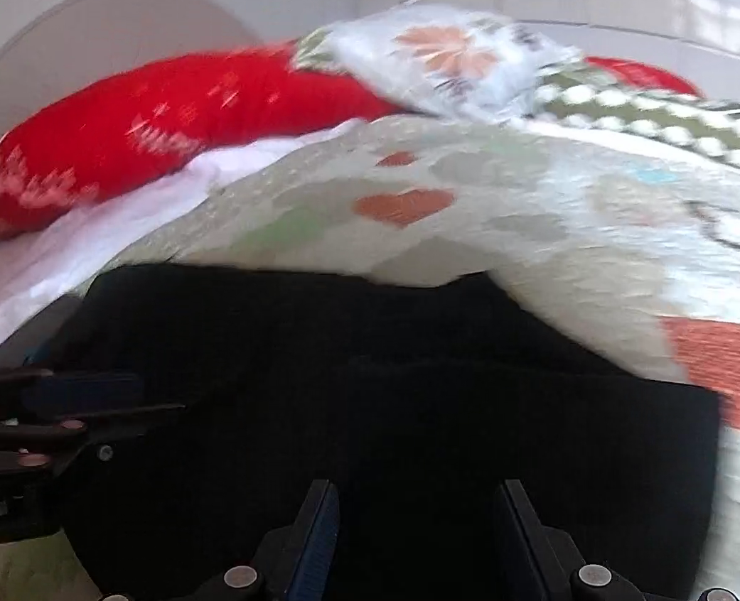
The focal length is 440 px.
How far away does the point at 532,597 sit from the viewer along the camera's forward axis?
6.4cm

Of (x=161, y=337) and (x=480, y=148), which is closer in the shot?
(x=161, y=337)

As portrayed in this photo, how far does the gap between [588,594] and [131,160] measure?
88.1 centimetres

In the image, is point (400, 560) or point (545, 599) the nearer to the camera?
point (545, 599)

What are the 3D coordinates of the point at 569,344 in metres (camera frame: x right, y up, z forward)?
(0.093, -0.018, 0.191)

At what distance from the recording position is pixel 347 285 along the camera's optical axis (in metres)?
0.229

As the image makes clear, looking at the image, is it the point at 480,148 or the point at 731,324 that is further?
the point at 480,148

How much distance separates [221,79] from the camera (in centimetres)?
70.0

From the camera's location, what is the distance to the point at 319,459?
0.486 feet

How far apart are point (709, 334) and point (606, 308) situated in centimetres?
6.5

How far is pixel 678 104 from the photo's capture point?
1.535ft

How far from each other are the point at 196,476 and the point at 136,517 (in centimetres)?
3.3

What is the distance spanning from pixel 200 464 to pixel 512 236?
0.861 ft

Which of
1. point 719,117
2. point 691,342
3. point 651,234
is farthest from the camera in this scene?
point 719,117

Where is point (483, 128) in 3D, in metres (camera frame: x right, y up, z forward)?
(0.156, 0.255, 0.589)

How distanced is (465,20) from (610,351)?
0.788 metres

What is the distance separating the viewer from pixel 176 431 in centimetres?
17.2

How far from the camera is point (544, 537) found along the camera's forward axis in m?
0.077

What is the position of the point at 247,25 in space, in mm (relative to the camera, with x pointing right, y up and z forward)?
(-568, 1272, 1662)

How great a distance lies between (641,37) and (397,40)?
1539 mm

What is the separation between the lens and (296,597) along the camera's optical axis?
0.066m

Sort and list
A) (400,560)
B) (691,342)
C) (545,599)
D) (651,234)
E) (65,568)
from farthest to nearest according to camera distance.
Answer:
1. (651,234)
2. (691,342)
3. (65,568)
4. (400,560)
5. (545,599)

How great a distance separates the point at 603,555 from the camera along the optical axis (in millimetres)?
109
